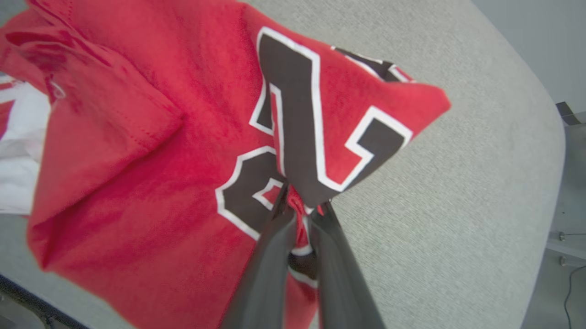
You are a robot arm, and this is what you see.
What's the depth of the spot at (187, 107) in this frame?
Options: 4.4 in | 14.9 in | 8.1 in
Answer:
4.4 in
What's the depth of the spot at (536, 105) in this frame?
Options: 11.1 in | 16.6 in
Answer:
11.1 in
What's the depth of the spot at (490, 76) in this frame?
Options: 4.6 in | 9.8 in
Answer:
9.8 in
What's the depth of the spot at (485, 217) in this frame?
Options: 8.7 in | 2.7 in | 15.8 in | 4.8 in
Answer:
8.7 in
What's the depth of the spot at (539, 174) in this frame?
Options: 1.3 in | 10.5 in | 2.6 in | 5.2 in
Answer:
10.5 in
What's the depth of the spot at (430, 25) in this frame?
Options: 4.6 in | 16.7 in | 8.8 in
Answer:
8.8 in
